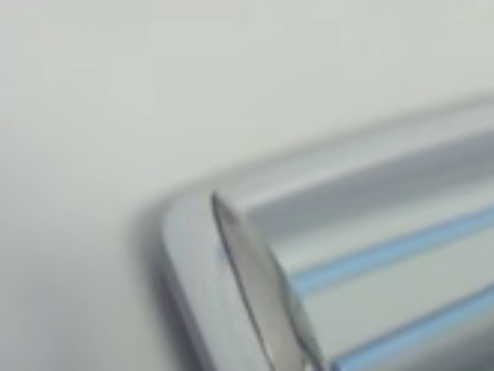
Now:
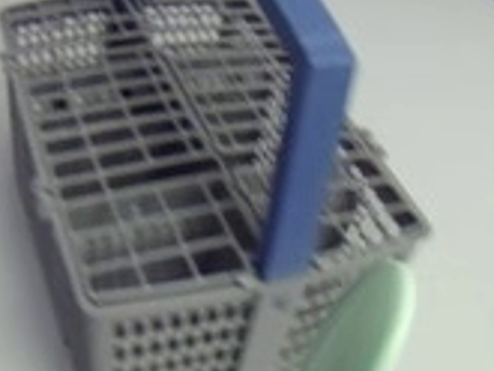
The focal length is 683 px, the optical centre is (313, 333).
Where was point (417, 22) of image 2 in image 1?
out of view
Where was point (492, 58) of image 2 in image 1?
out of view
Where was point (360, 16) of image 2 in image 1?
out of view
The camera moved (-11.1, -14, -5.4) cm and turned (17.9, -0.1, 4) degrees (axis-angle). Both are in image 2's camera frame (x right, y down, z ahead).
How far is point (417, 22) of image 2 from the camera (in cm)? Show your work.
Same point in image 1: out of view, so can't triangulate
Depth by eye ≈ 65.6 cm
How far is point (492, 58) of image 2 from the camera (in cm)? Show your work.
Same point in image 1: out of view, so can't triangulate
Depth by eye ≈ 65.1 cm
